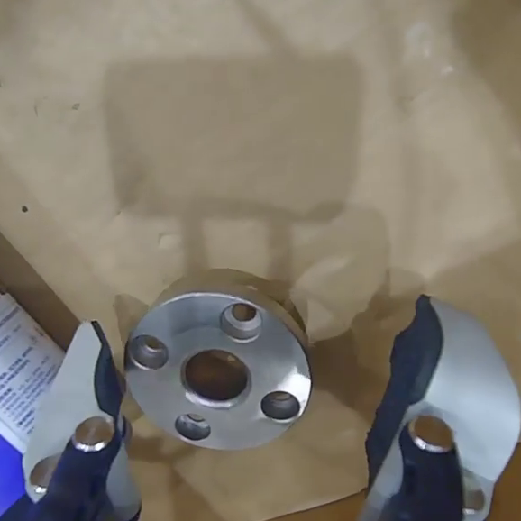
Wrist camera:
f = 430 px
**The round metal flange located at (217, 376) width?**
4.8 cm

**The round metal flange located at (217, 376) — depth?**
11.7 cm

